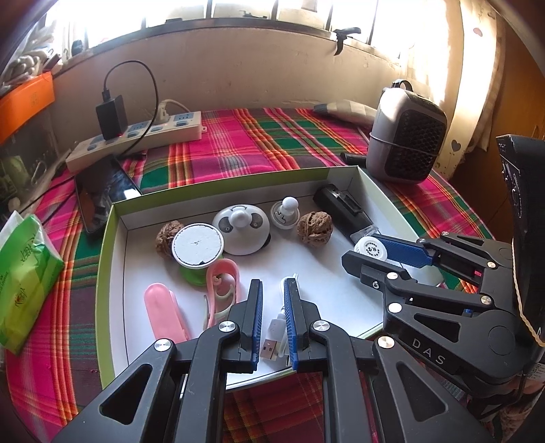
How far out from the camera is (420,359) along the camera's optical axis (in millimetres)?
65

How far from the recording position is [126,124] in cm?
25.9

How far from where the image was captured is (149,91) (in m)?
0.311

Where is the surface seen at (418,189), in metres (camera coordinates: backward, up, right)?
(-0.268, 0.066, 0.230)

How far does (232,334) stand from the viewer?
0.074 m

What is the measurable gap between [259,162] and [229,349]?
0.221 metres

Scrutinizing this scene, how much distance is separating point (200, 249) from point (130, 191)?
137 millimetres

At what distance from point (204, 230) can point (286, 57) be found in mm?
455

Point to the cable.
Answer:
(277,326)

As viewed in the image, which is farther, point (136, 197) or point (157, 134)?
point (157, 134)

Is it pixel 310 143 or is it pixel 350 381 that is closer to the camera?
pixel 350 381

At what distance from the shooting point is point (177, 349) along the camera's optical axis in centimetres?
6.7

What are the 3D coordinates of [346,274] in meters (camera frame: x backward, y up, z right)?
(-0.160, -0.034, 0.060)

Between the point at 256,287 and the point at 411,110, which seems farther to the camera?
the point at 411,110

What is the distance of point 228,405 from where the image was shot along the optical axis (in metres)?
0.092

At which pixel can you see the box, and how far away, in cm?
[102, 272], 10.2 cm

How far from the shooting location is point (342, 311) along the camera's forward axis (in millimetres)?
140

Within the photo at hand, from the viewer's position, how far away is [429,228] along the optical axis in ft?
0.691

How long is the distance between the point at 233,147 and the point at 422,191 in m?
0.298
